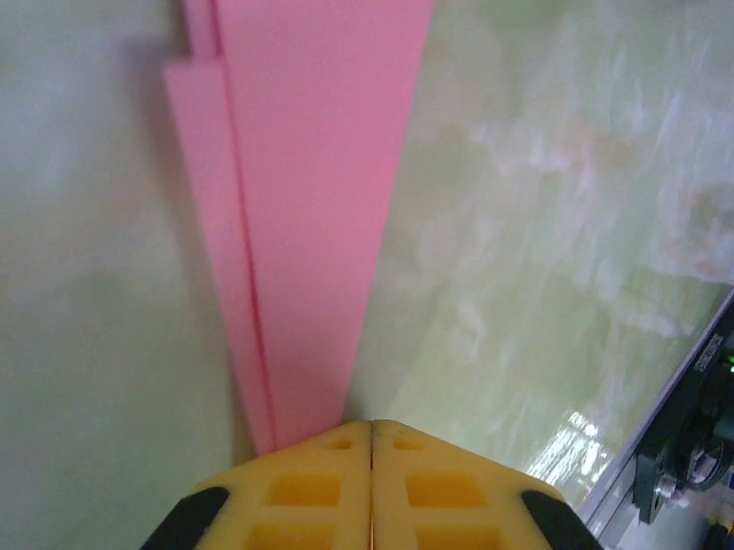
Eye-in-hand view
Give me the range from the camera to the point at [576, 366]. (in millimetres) 163
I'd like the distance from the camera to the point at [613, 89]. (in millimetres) 131
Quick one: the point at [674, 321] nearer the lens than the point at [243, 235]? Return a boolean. false
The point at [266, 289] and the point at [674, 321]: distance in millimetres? 251
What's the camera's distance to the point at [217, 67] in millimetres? 58
